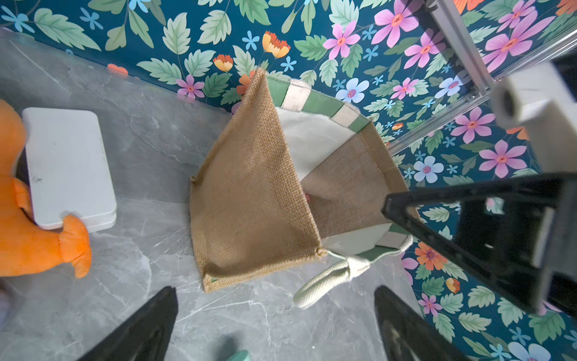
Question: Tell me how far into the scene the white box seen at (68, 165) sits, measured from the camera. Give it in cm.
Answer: 23.1 cm

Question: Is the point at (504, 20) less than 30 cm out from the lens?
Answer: no

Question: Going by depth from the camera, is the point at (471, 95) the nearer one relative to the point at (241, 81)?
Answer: no

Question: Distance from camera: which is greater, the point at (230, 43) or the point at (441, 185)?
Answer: the point at (441, 185)

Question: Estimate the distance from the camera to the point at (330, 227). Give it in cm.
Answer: 41.9 cm

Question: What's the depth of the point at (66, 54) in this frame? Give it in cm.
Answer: 34.0 cm

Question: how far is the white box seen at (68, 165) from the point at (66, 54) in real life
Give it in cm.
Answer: 24.3 cm

